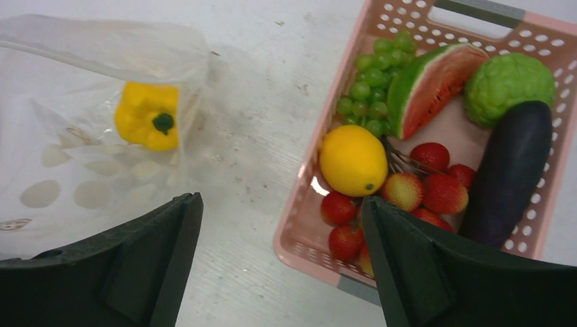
The yellow round fruit located at (351, 153) doesn't move. Which way, right or left, does the bag located at (103, 78) need to travel in the image to reach it? Right
Given the bag located at (103, 78), is the basket located at (541, 37) left or right of it in the image? Right
Does the claw lie to the right of the yellow bell pepper here? (Y/N) Y
To reach the basket located at (541, 37) in this image, which way should the yellow bell pepper go vertically? Up
